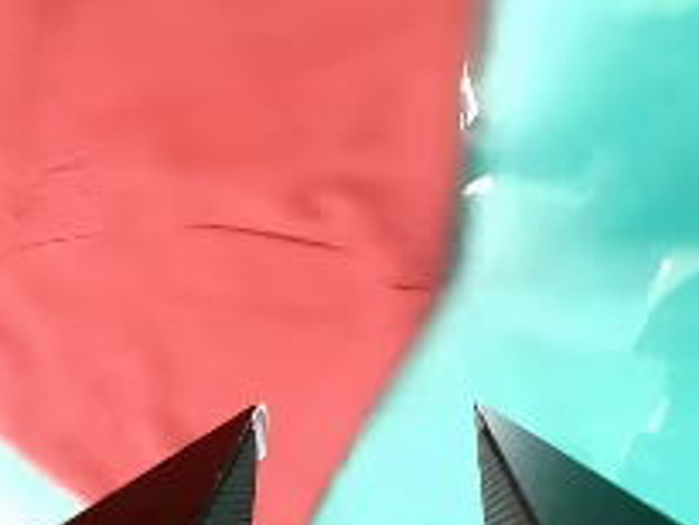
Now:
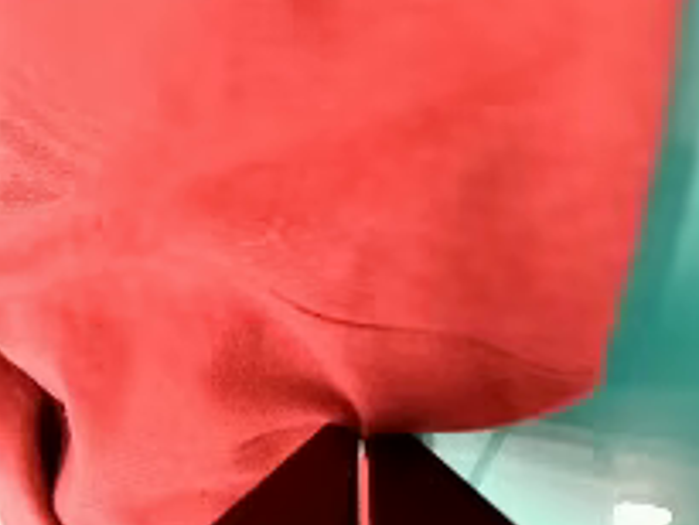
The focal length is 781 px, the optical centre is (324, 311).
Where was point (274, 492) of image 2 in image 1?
on the gripper
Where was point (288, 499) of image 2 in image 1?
on the gripper
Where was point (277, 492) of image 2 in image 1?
on the gripper
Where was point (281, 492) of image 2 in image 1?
on the gripper
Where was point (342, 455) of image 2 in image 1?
on the gripper
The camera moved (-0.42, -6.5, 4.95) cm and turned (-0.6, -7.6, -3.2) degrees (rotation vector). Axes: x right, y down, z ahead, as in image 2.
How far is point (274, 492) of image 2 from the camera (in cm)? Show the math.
Match in image 1: it moves with the camera, so can't triangulate
Depth by eye ≈ 12.2 cm
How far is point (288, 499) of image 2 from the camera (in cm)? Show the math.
Match in image 1: it moves with the camera, so can't triangulate
Depth by eye ≈ 12.0 cm
